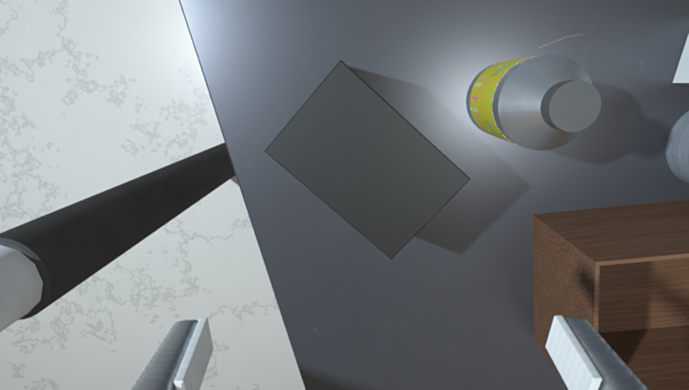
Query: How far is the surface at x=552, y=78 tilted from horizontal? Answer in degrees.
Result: 56
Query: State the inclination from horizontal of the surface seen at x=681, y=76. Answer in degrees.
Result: 90
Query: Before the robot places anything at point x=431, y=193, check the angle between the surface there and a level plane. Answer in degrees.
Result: 0
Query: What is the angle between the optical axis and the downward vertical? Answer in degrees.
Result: 14
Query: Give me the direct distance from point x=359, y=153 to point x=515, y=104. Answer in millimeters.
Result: 111
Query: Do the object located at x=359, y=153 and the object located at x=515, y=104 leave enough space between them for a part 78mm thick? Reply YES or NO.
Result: NO
